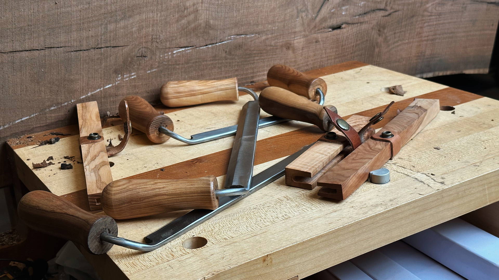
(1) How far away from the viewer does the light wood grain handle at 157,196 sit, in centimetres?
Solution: 72.5 centimetres
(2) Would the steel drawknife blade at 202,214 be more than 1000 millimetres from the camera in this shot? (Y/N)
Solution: N
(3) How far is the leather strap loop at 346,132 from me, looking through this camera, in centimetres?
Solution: 83.4 centimetres
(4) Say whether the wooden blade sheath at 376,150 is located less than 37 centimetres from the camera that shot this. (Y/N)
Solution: N
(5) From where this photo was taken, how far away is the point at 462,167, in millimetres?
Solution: 828 millimetres
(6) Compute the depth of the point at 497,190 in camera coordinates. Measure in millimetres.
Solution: 834 millimetres
